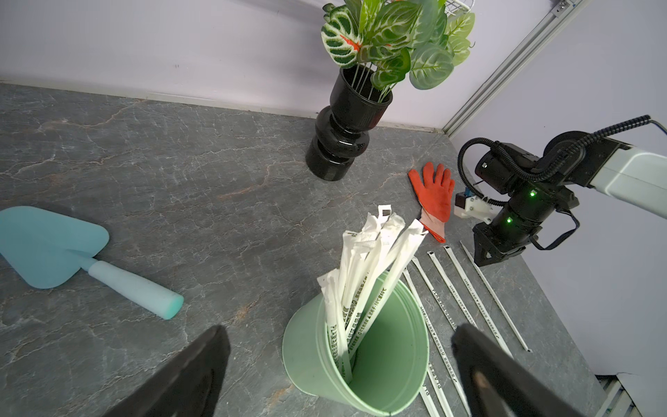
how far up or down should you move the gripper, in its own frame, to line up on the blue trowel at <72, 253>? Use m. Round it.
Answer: 0.07 meters down.
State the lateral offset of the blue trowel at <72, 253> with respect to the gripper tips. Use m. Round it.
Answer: 0.30 meters to the left.
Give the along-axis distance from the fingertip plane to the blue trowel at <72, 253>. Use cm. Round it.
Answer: Roughly 15 centimeters.
